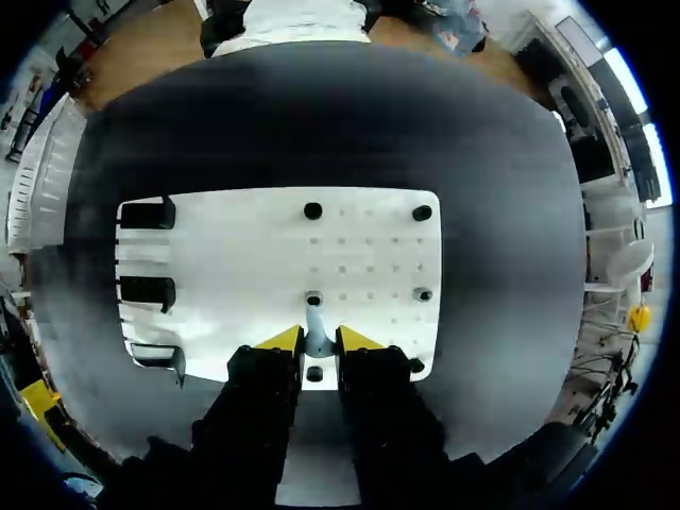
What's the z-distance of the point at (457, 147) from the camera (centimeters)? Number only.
17.4
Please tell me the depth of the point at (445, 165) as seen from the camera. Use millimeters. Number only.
172
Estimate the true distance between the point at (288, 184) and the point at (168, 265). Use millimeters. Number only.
120
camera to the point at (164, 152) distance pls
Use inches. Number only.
6.4
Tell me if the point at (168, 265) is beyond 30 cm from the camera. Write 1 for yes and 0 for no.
0
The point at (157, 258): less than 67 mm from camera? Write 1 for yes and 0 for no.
0
